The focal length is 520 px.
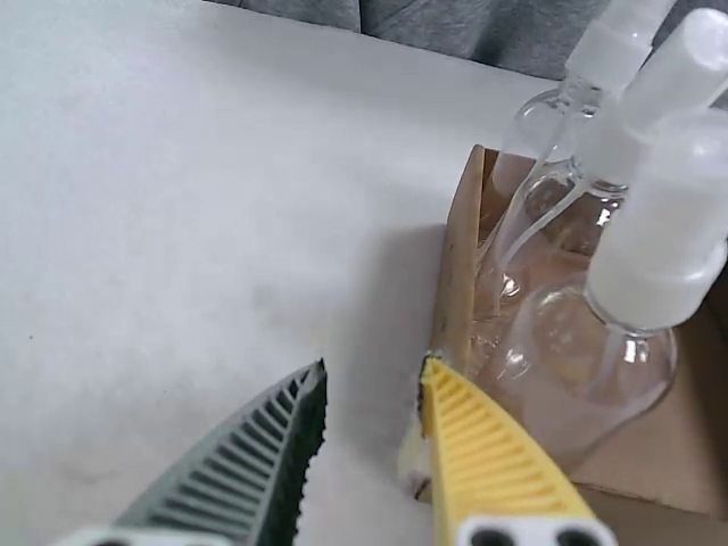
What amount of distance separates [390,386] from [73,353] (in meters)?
0.117

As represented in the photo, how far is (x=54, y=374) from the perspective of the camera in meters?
0.182

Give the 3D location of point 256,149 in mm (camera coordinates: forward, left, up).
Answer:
(264, 51, 63)

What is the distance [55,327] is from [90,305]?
1.4cm

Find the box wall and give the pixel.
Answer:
[455,262]

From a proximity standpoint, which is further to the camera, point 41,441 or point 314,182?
point 314,182

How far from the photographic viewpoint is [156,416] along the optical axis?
18.1 centimetres

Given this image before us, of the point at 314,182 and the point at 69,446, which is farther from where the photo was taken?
the point at 314,182

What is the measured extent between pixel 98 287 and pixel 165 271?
25mm

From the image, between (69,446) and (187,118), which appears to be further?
(187,118)

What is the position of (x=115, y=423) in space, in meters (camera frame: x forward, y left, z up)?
(0.176, 0.082, -0.052)

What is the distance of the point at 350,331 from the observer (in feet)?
0.683

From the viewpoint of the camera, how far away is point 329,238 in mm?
240

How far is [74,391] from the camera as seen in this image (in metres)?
0.180

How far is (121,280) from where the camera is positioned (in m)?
0.207

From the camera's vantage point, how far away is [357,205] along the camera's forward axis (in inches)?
10.05

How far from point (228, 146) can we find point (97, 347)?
121 mm

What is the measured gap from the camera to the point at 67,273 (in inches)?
8.04
